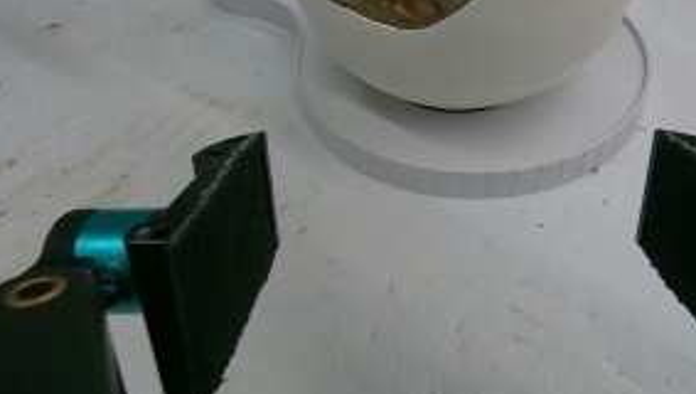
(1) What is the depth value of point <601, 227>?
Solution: 0.192 meters
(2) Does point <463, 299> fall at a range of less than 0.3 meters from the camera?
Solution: yes
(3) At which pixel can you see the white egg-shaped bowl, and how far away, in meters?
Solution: <473, 35>, 0.165 meters
